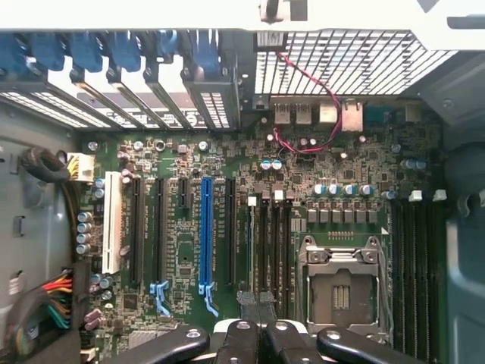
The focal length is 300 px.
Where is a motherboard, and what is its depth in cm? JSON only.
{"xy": [201, 218], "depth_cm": 26.0}
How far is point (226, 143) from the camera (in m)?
0.269
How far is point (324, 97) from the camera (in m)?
0.234
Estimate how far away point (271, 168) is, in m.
0.265
